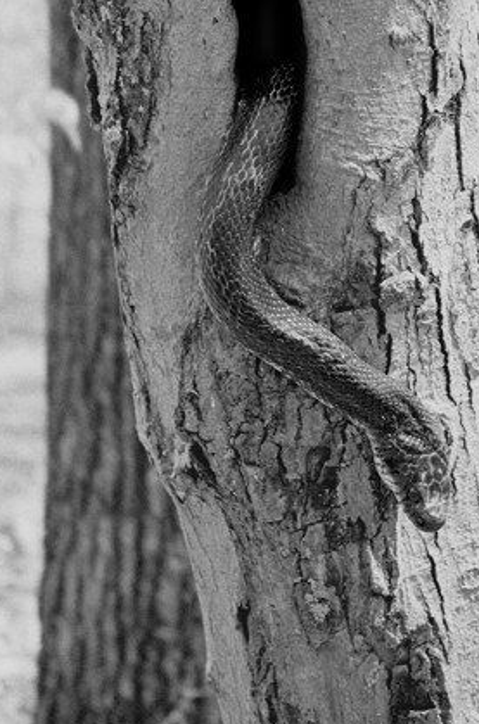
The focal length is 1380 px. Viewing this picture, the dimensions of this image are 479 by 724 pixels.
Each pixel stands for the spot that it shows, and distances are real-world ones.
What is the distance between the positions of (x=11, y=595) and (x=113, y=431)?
12.7ft

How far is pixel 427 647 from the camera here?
5.62 feet

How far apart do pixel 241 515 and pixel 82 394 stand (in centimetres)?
214

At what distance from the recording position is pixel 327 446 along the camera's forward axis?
164 cm

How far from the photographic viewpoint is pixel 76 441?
12.6 feet

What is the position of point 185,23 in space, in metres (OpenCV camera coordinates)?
(-0.06, -0.40, 1.59)

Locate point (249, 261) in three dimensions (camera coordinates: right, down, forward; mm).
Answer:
(12, -114, 1565)

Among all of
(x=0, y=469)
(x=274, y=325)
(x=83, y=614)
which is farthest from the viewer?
(x=0, y=469)

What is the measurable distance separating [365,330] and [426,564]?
30cm

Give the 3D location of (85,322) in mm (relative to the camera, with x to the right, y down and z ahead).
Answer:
(-414, -110, 3763)

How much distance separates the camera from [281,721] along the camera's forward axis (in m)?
1.79

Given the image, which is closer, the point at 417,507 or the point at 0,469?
the point at 417,507

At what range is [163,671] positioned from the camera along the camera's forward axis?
12.6 ft

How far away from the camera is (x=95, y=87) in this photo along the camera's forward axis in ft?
5.63

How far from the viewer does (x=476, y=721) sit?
1768mm

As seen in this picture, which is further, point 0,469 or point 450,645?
point 0,469

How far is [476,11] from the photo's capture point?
5.48 feet

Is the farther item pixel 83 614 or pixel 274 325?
pixel 83 614

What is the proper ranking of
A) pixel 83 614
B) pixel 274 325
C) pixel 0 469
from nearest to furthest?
1. pixel 274 325
2. pixel 83 614
3. pixel 0 469

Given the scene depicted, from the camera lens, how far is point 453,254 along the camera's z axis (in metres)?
1.66

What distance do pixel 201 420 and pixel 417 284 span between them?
0.31 metres

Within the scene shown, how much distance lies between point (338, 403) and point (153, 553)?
7.46ft

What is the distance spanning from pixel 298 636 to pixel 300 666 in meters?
0.04
